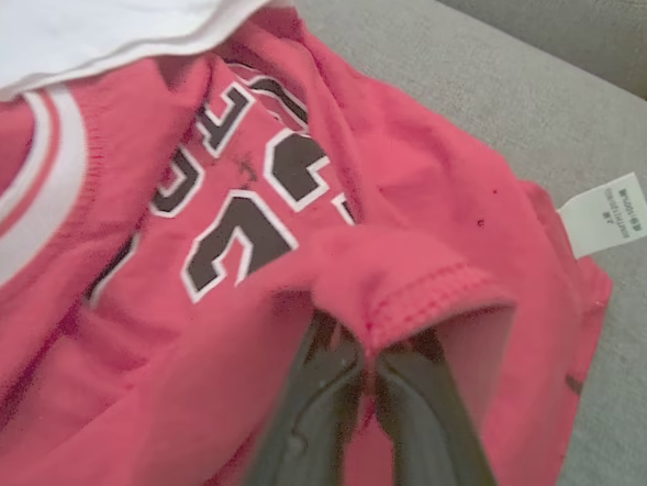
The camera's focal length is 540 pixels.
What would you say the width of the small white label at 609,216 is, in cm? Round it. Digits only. 3
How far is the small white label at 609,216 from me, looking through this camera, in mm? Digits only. 205
